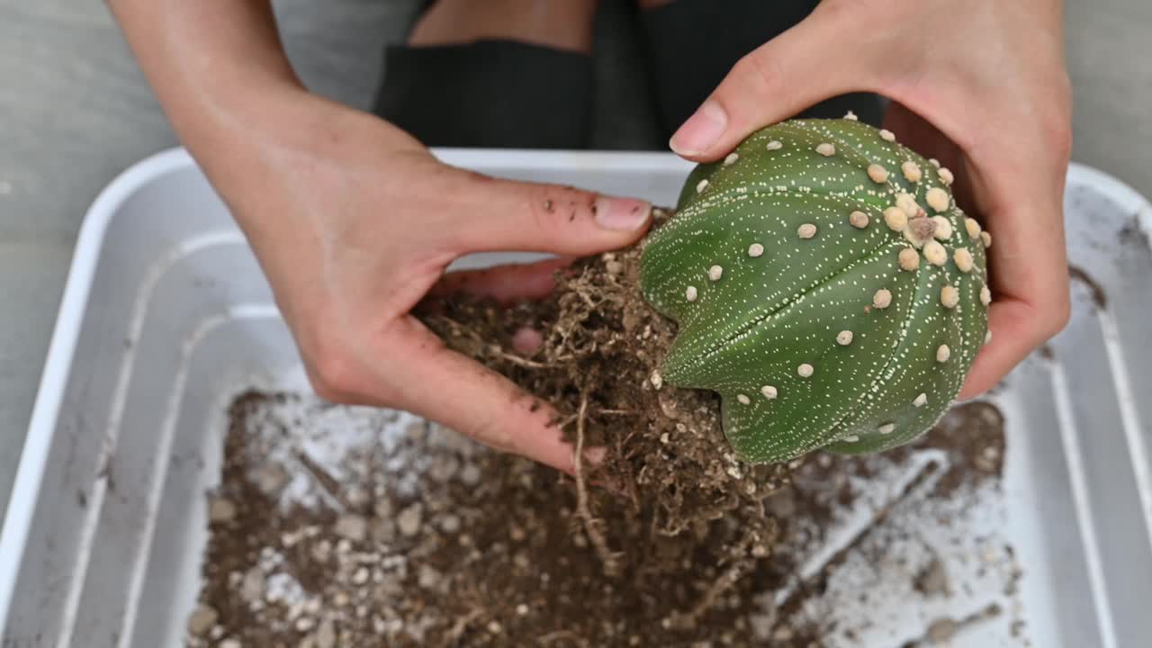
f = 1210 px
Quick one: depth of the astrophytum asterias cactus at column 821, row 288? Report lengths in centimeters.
36.0 centimeters.
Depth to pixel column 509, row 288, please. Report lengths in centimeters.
52.5 centimeters.
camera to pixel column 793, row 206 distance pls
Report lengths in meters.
0.369 meters.
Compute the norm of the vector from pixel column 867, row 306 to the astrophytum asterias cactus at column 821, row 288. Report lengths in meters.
0.015 meters.
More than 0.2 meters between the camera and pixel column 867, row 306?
Yes.
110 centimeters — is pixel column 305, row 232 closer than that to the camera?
Yes.
